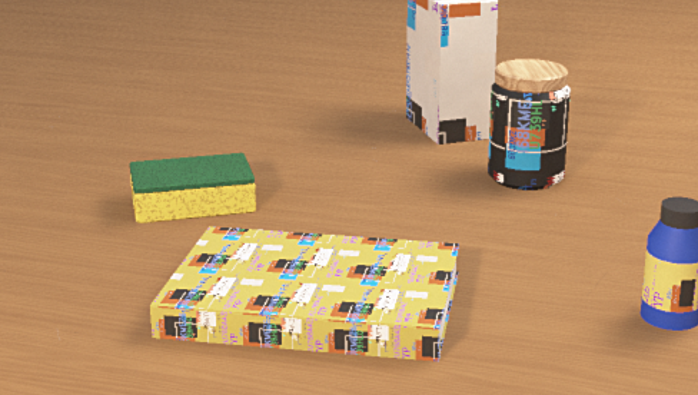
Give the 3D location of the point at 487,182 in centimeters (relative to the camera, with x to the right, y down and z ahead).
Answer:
(13.5, -1.5, 110.4)

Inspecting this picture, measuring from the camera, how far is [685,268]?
808 millimetres

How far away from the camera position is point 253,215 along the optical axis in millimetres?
1033

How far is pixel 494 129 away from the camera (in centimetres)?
108.0

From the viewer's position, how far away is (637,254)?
3.116ft

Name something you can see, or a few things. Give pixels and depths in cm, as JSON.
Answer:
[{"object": "book", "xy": [311, 294], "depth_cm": 83.1}, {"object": "bottle", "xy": [675, 266], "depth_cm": 80.9}, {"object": "sponge", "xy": [192, 188], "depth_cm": 101.4}]

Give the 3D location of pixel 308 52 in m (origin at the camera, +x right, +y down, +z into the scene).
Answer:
(-0.056, -0.199, 1.558)

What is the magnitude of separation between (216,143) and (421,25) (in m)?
0.252

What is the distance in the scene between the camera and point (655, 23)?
1709mm

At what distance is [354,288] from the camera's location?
83.9cm

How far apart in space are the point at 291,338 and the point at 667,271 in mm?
275

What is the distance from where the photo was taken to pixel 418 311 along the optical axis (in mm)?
805

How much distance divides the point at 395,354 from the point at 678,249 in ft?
0.709

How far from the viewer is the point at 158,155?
3.874 feet
